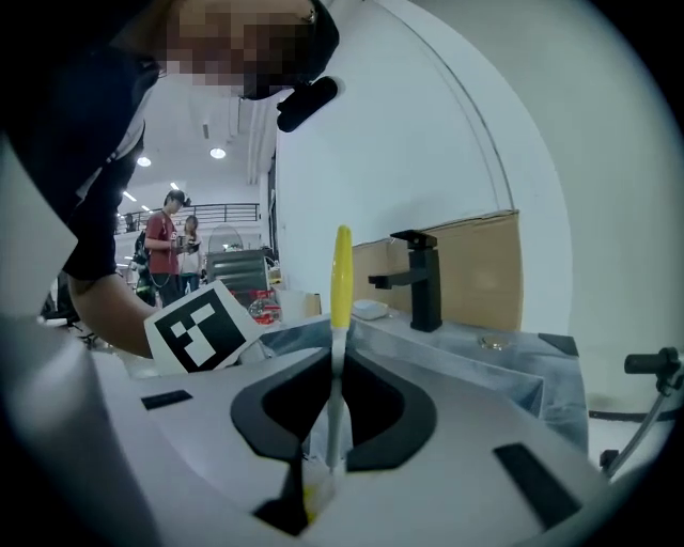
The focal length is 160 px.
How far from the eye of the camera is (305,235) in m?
1.19

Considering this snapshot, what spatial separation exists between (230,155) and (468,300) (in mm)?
6451

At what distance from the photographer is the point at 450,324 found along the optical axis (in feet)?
0.97

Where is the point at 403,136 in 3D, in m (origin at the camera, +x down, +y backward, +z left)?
(-0.421, -0.401, -0.192)

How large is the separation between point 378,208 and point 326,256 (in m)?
0.45

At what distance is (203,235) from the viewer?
13.899ft

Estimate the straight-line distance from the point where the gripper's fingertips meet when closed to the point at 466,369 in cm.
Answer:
19.3

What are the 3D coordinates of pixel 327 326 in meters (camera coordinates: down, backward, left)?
(0.149, -0.425, 0.038)

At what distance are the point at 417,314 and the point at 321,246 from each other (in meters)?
0.75

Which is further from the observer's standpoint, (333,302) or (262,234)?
(262,234)

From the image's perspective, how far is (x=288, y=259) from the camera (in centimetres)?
167.6

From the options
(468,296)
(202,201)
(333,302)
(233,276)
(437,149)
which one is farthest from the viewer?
(202,201)

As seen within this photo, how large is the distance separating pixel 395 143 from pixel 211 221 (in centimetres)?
599.9

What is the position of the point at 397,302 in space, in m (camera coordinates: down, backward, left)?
(0.092, -0.454, -0.161)

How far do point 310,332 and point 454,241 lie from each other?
15.83 inches

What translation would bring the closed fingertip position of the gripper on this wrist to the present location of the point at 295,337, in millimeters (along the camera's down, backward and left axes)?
(112, -276, 108)

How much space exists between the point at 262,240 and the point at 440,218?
17.119 feet

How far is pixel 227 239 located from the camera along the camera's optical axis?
456.4 centimetres

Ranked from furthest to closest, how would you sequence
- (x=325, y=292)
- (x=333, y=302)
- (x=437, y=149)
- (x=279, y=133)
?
1. (x=279, y=133)
2. (x=325, y=292)
3. (x=437, y=149)
4. (x=333, y=302)

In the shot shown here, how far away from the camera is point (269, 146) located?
3603mm

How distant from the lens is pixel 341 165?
0.70m

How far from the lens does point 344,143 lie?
65.3 centimetres

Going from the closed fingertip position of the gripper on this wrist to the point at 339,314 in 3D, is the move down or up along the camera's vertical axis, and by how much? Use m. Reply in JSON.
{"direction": "up", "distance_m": 0.023}

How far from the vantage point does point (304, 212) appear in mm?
1164

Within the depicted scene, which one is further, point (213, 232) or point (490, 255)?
point (213, 232)

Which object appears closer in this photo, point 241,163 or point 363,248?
point 363,248

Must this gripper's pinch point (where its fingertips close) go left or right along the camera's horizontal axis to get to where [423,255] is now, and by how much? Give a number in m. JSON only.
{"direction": "right", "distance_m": 0.157}
